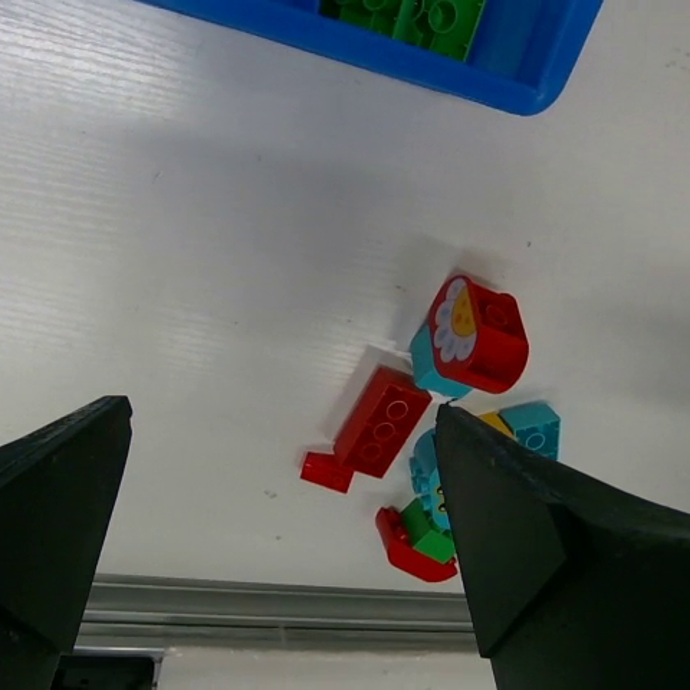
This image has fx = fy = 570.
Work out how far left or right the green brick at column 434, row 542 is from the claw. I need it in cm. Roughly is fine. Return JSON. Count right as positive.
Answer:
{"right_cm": 9}
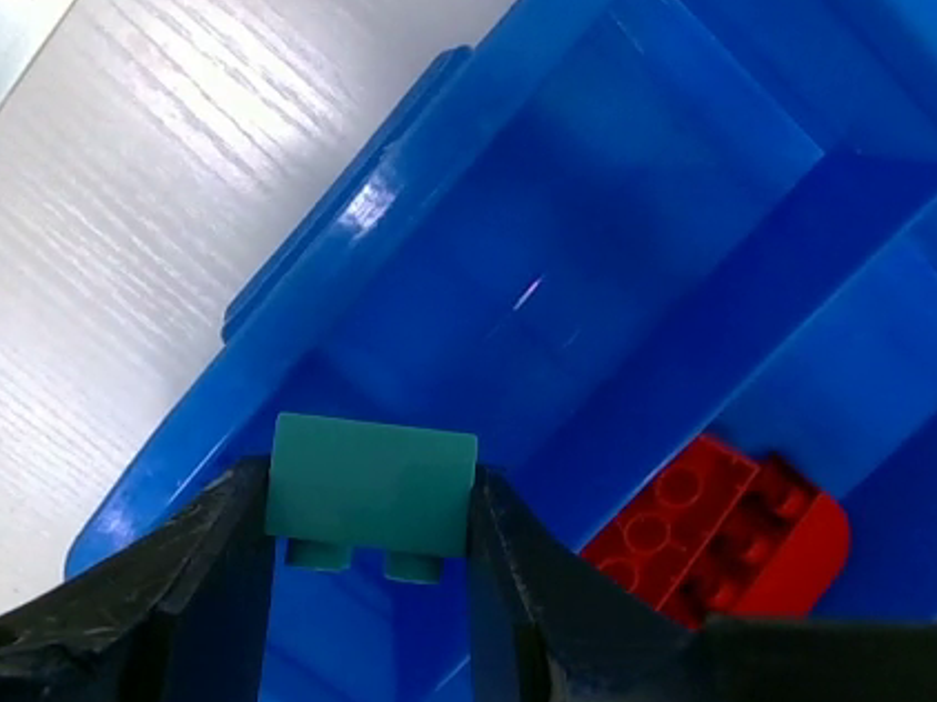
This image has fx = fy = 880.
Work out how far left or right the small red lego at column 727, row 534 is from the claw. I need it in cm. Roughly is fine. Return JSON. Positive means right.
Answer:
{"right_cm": 9}
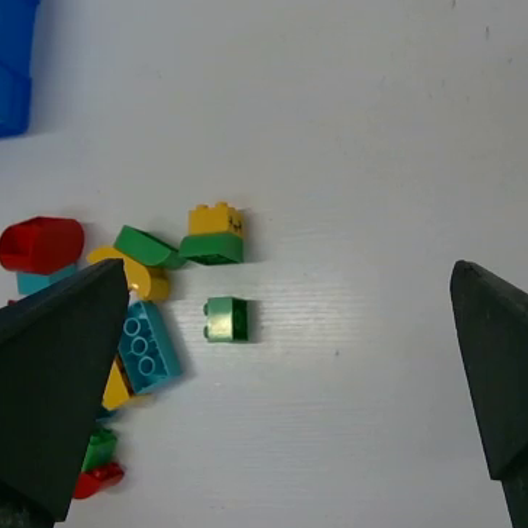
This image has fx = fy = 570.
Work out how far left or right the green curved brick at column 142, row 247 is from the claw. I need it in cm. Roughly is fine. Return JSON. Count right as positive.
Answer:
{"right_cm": -12}
